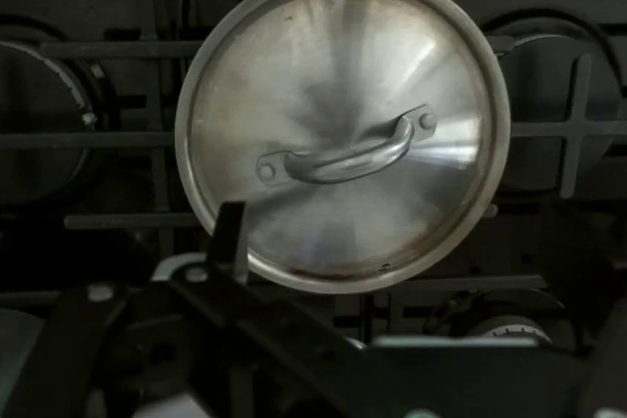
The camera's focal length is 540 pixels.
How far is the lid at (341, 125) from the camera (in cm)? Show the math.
Physical span ≈ 19.2 cm
Edges: (223, 19), (463, 235)
Span in the image = √((463 - 223)² + (235 - 19)²) = 323 px
Distance from the camera = focal length × physical span / span in the image = 540 × 19.2 / 323 = 32.1 cm
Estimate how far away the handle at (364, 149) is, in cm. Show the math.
Physical span ≈ 10.4 cm
Edges: (263, 181), (436, 127)
Span in the image = √((436 - 263)² + (181 - 127)²) = 181 px
Distance from the camera = focal length × physical span / span in the image = 540 × 10.4 / 181 = 31.0 cm
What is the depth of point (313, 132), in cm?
30.7
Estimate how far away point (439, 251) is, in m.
0.332
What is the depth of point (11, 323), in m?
0.320
